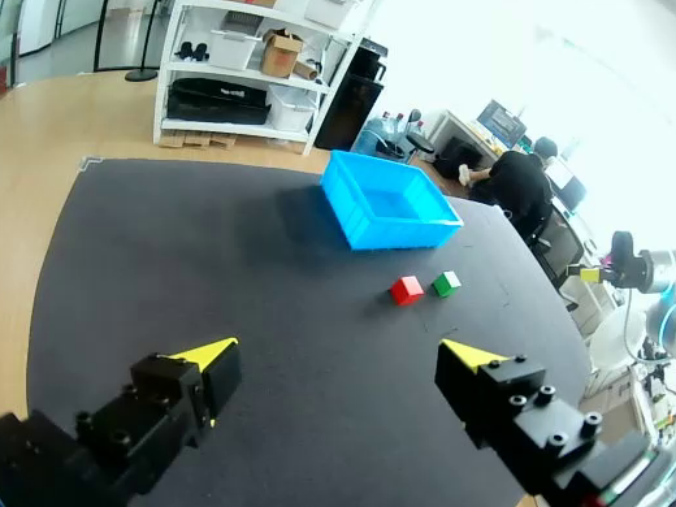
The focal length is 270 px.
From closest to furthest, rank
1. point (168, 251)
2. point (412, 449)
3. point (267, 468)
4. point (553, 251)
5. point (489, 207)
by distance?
point (267, 468) < point (412, 449) < point (168, 251) < point (489, 207) < point (553, 251)

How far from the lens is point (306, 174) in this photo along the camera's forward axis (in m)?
0.491

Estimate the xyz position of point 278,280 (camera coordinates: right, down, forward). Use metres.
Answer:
(-0.071, 0.032, 0.322)

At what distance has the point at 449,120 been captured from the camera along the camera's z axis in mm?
2496

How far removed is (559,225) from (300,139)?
7.065 ft

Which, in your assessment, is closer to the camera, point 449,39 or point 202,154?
point 202,154

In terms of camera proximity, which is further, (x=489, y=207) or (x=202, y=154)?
(x=202, y=154)

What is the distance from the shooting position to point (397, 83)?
208.2cm

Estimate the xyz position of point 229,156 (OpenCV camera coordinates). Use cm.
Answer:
(-69.7, -61.7, 158.1)

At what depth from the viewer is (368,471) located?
210mm

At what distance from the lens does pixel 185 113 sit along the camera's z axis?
136.3 cm

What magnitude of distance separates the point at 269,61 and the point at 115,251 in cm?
151.1

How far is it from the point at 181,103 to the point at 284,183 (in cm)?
146.5

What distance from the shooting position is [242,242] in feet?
1.095

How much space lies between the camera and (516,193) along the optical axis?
1570 mm

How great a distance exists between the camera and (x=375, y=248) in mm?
431

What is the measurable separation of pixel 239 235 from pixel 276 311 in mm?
114

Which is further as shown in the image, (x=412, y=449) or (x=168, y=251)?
(x=168, y=251)

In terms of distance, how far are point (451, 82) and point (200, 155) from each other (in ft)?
7.872

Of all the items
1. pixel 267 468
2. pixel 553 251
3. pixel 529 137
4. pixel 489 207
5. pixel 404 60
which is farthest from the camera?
pixel 529 137

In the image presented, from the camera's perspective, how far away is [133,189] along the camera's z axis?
11.72 inches

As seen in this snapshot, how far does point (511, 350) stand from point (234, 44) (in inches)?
67.66

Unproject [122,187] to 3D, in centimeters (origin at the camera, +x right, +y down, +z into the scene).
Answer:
(-30.3, -8.9, 28.9)
